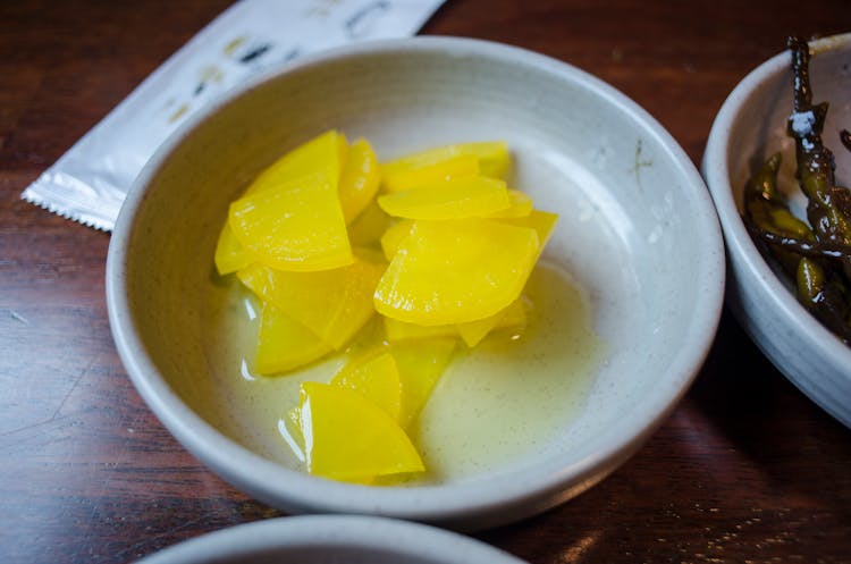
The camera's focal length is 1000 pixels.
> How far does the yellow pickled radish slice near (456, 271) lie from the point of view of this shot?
approximately 178 mm
